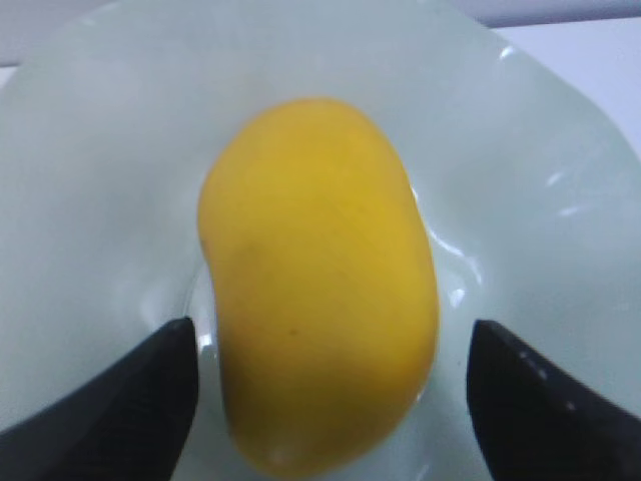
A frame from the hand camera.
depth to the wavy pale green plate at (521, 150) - 173 mm.
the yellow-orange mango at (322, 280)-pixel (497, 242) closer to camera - The yellow-orange mango at (322, 280).
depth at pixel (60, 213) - 133 mm.
